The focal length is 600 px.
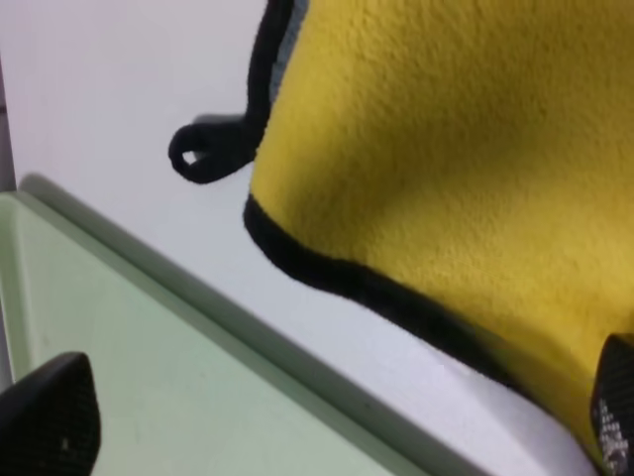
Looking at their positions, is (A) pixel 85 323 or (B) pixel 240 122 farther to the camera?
(A) pixel 85 323

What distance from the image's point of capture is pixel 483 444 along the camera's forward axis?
189 mm

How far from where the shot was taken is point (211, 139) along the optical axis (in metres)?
0.215

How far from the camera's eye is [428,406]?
7.84 inches

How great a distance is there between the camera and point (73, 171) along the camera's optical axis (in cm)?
30.0

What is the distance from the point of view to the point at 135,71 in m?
0.240

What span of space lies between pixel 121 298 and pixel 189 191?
93mm

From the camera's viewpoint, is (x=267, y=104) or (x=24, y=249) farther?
(x=24, y=249)

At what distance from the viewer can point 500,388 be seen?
17.8cm

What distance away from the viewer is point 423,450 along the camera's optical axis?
207 mm

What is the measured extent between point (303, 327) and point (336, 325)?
0.056ft

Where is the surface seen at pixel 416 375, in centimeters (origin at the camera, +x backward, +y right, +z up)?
(-19.8, 3.3, -4.6)

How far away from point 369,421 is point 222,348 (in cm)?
7.7

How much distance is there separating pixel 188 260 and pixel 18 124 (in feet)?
0.456

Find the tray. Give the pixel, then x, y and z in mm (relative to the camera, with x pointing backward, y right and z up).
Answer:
(150, 388), at (-316, -86, -80)

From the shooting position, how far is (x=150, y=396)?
1.046 ft

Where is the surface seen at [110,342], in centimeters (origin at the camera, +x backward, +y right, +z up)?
(-32.8, -11.1, -5.9)

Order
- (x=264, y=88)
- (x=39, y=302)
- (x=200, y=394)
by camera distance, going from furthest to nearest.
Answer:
1. (x=39, y=302)
2. (x=200, y=394)
3. (x=264, y=88)

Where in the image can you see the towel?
[456, 169]
